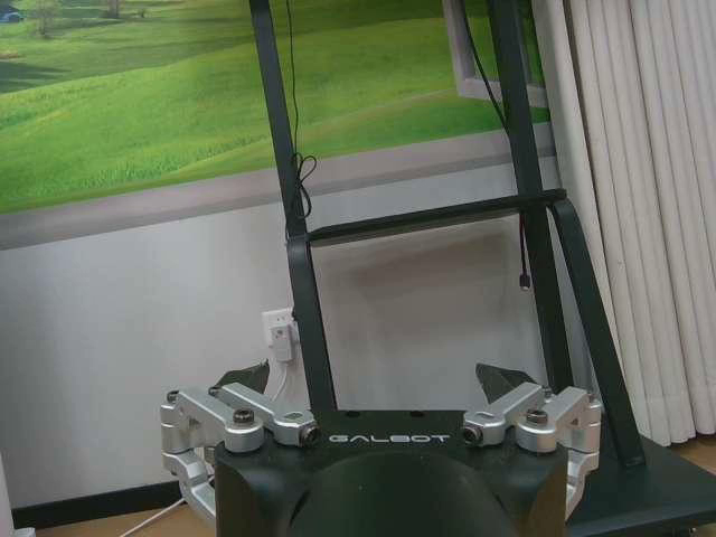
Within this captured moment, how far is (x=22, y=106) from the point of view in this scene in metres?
1.038

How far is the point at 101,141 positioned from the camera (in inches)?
41.12

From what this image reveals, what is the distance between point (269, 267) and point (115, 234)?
1.242 ft

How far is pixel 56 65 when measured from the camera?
1.038 meters

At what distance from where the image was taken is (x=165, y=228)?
1054 millimetres

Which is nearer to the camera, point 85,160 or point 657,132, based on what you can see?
point 657,132

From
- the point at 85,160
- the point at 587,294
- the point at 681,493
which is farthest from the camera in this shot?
the point at 85,160

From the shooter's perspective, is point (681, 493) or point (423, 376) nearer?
point (681, 493)

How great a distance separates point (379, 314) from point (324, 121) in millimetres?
487

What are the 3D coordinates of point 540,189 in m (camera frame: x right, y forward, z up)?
(0.410, 0.950, 0.179)

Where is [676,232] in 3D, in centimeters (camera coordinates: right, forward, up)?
(69.5, 93.2, 8.5)

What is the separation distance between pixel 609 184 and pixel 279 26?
2.741ft

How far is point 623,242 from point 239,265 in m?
0.864

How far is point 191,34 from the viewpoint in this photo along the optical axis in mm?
1043

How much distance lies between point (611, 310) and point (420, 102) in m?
0.645

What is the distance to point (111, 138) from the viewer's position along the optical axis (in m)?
1.045

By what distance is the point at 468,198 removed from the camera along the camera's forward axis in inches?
41.82

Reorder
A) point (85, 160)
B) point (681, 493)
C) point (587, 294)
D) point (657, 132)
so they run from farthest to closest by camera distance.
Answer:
point (85, 160) → point (657, 132) → point (587, 294) → point (681, 493)

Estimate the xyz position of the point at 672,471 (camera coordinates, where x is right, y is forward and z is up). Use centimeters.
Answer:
(54.0, 73.2, -33.7)

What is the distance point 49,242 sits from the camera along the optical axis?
1048 millimetres

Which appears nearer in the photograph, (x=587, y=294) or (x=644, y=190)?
(x=587, y=294)

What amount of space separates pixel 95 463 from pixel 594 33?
151.8 centimetres

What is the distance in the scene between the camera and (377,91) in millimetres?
1055
